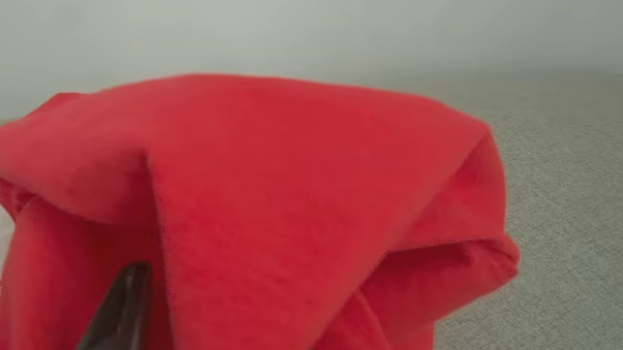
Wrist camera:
Input: As seen in the photo, which lies farther from the camera: the surface at (141,57) or the surface at (594,225)?
Output: The surface at (141,57).
Input: what depth is the surface at (314,22) at
Use cm.
Output: Around 47.7 cm.
Input: For this image, determine the depth of the surface at (375,17). Use cm.
Output: Around 50.5 cm.
Input: Say how far the surface at (594,225) is from the surface at (48,75). Use cm.
Output: Around 39.1 cm.
Input: In this image, which is closer: the surface at (474,57) or the surface at (210,63)?
Output: The surface at (210,63).
Input: Let me know the depth of the surface at (48,75). Use cm.
Output: Around 38.6 cm.
Input: How long would a straight line from the surface at (210,63) to the surface at (314,22) be? Use cm.
Output: Around 9.9 cm.
